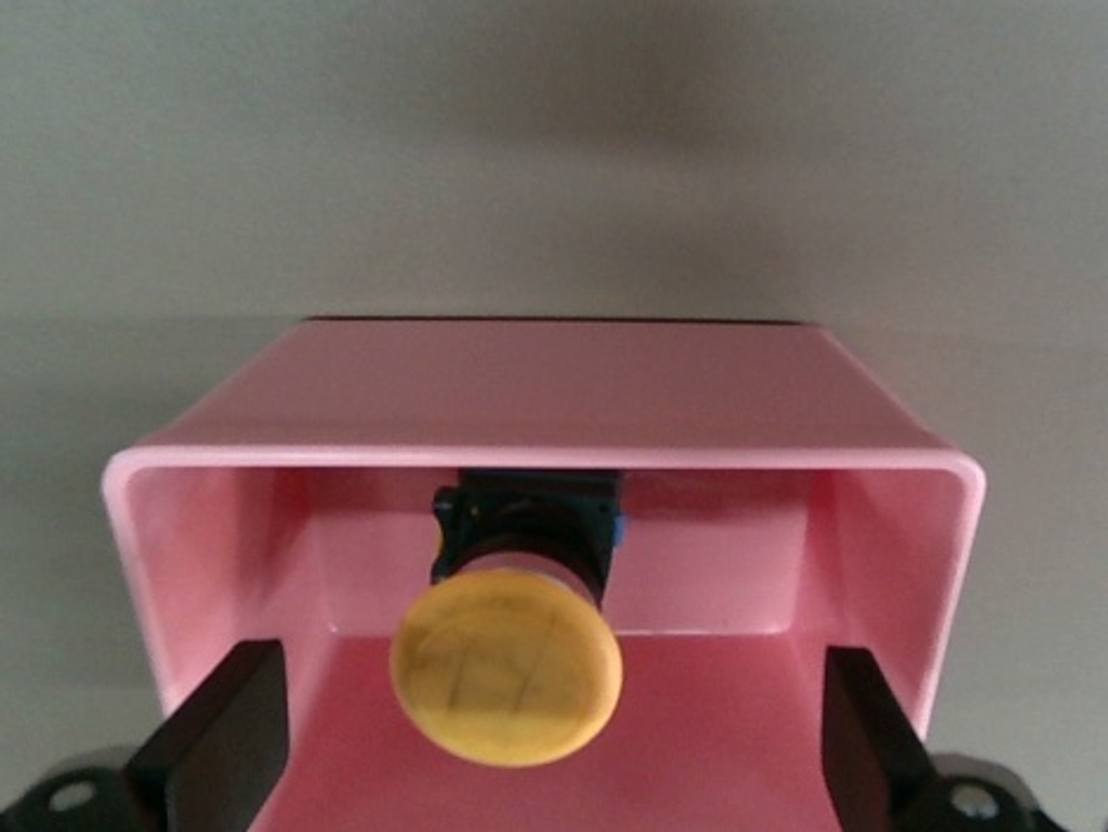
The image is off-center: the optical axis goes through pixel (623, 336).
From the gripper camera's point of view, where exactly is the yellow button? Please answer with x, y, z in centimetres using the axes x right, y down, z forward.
-1.9, 5.2, 14.7

